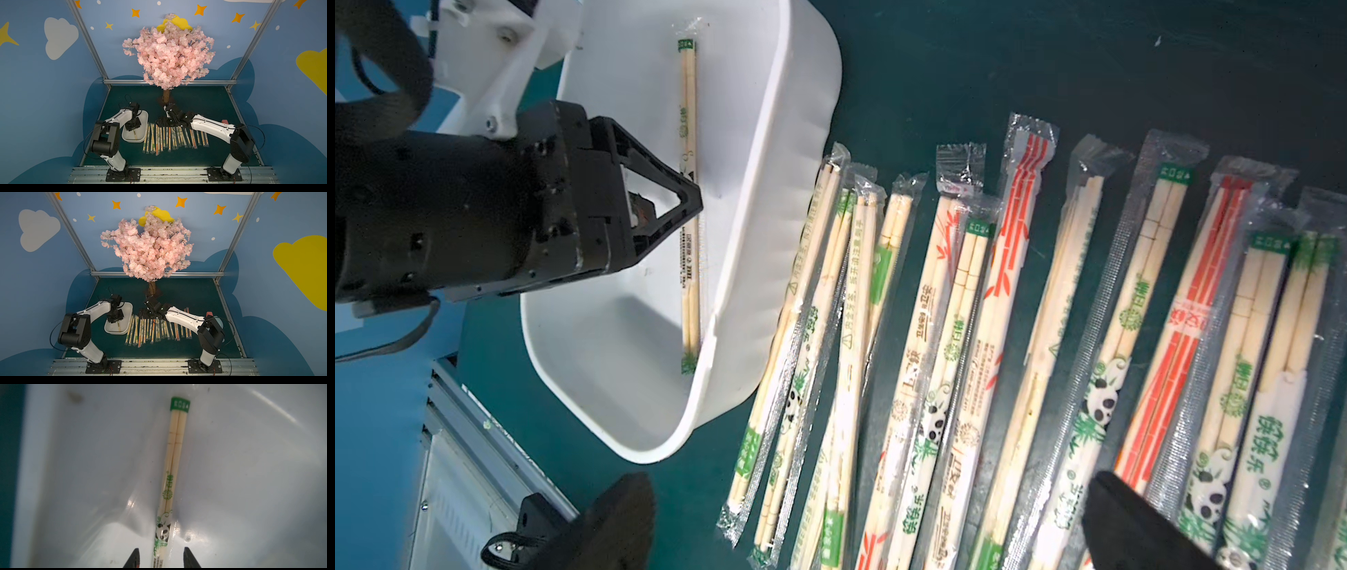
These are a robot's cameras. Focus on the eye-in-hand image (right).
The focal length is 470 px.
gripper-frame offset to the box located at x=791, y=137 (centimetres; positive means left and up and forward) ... (+3.2, +3.4, +15.1)
